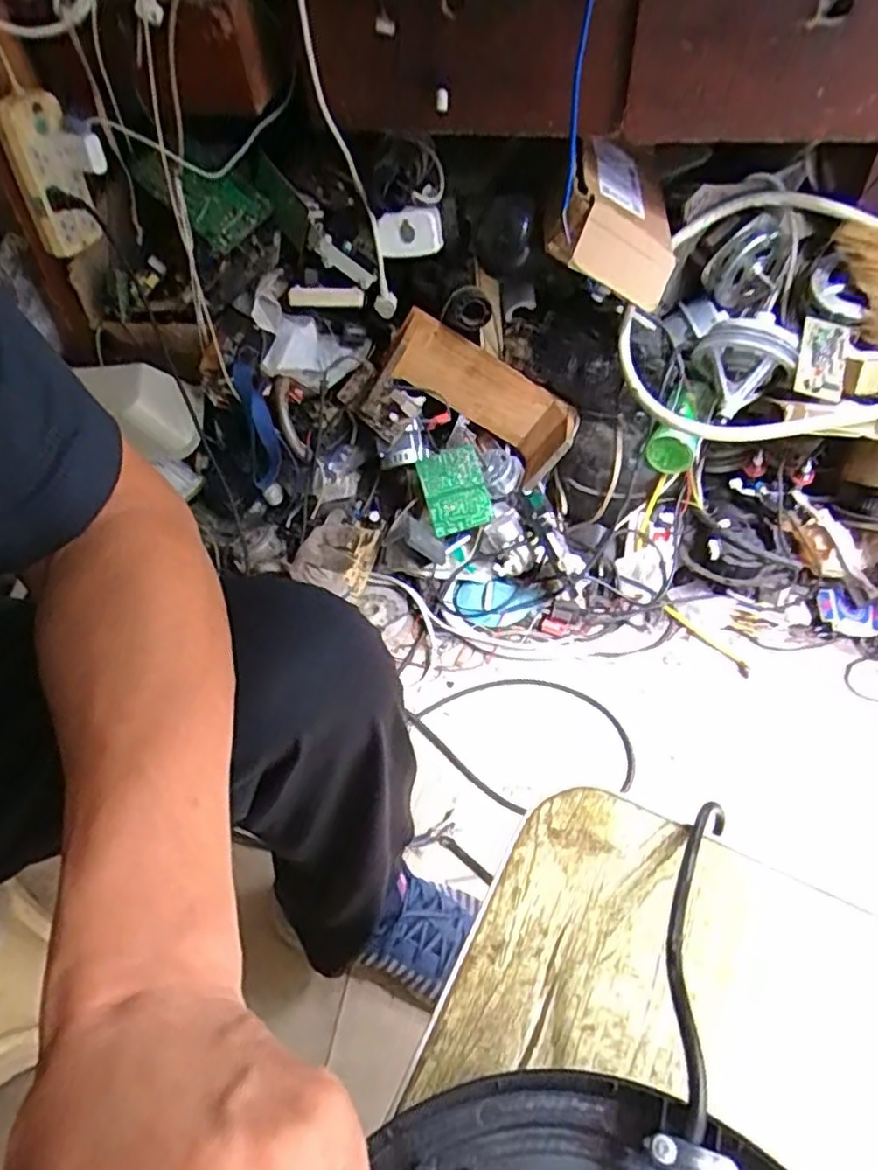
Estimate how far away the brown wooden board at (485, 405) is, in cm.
102.7
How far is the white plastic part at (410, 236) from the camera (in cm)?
90.0
